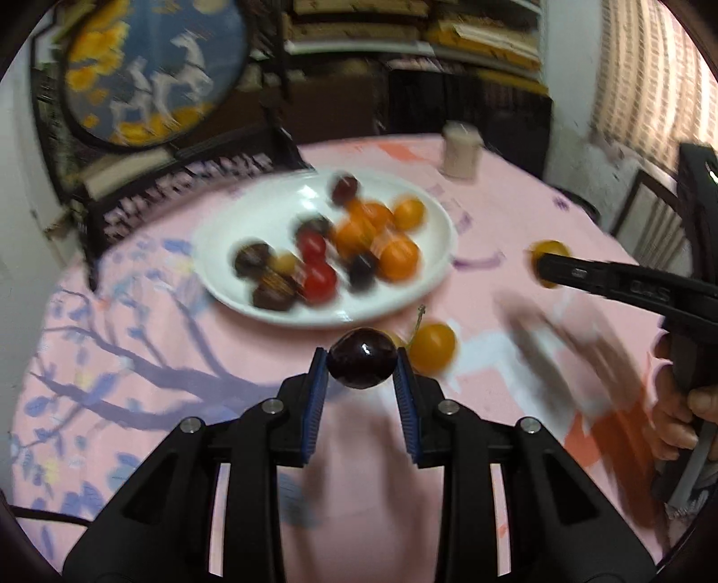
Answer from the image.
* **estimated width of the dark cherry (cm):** 2.9
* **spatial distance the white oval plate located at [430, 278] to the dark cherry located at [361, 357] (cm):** 11.0
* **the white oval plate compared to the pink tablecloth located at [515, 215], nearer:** white oval plate
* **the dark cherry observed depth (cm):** 10.9
